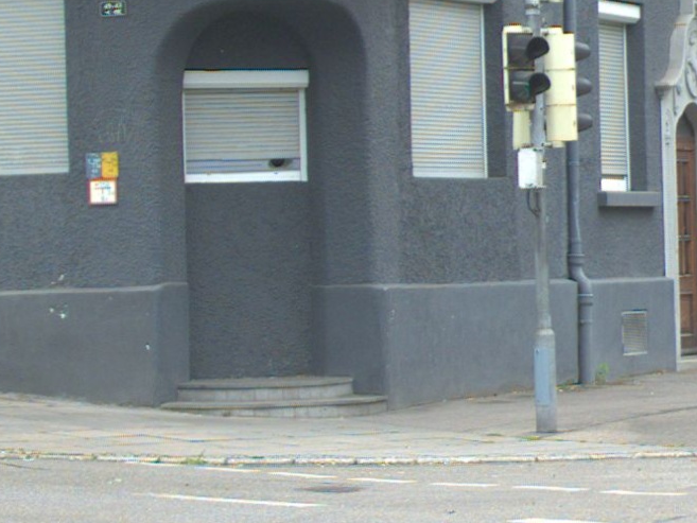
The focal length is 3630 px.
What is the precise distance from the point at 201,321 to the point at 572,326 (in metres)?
3.16

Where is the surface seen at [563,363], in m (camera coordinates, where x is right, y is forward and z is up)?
(1.88, 31.66, -0.88)

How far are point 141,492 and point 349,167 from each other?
9080 millimetres

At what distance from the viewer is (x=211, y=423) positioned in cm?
2677

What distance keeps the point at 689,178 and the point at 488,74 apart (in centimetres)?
446

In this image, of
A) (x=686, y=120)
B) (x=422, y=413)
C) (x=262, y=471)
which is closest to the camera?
(x=262, y=471)

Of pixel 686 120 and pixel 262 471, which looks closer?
pixel 262 471

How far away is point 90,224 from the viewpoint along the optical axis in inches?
1131

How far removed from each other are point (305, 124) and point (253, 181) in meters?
0.64

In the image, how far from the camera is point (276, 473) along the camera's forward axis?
902 inches

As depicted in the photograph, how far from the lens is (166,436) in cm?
2563

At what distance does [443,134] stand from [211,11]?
8.71 feet

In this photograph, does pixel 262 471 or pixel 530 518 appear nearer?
pixel 530 518

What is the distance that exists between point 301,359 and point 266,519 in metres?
10.4

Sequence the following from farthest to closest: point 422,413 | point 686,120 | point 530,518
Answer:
point 686,120 → point 422,413 → point 530,518

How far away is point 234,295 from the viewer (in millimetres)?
29135

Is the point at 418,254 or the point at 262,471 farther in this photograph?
the point at 418,254

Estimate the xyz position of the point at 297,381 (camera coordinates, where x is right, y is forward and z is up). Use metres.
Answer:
(-0.40, 28.47, -0.93)

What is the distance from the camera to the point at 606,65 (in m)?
32.8

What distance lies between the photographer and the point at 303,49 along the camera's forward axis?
29131mm

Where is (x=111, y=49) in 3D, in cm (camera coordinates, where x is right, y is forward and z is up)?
(-184, 2859, 164)

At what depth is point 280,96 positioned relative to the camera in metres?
29.3

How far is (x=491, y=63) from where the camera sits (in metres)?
31.0
